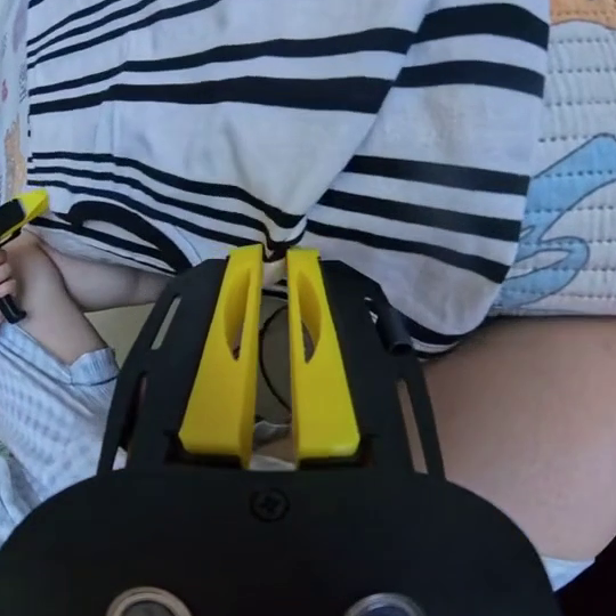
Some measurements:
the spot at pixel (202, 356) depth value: 7.7 cm
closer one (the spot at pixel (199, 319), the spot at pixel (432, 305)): the spot at pixel (199, 319)
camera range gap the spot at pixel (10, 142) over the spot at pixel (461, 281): 20.4 cm
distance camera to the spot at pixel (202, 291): 9.3 cm
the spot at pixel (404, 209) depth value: 11.3 cm
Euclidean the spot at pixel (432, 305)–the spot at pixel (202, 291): 9.0 cm
